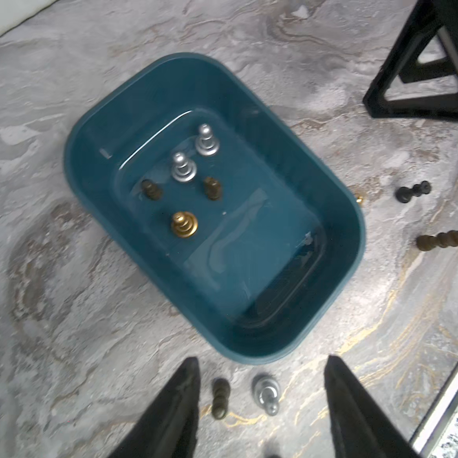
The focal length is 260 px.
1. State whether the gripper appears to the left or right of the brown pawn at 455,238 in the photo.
Left.
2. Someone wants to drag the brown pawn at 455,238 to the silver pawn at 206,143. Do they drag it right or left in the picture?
Left.
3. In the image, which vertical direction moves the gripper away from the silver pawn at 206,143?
Down.
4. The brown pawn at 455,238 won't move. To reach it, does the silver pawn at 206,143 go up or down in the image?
Down.
